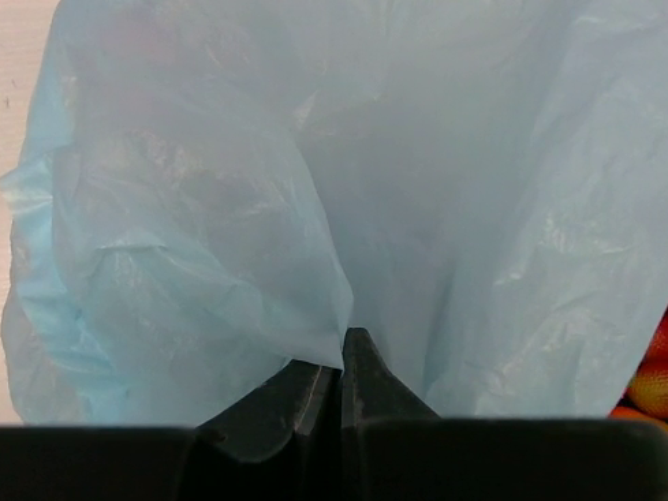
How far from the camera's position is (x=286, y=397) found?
0.092 meters

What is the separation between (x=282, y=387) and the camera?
0.320 ft

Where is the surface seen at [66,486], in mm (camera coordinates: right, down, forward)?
(-16, 14, 31)

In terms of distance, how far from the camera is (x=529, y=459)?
0.031 m

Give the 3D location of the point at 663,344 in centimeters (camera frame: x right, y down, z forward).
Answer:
(21.7, 6.2, 33.6)

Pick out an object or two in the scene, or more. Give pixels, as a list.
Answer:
- bag (370, 146)

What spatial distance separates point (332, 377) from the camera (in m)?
0.106

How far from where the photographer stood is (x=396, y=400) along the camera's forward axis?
89mm

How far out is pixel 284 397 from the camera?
3.62 inches

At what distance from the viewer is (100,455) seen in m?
0.033

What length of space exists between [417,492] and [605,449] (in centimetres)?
1.2

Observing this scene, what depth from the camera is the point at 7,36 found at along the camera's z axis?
342 millimetres
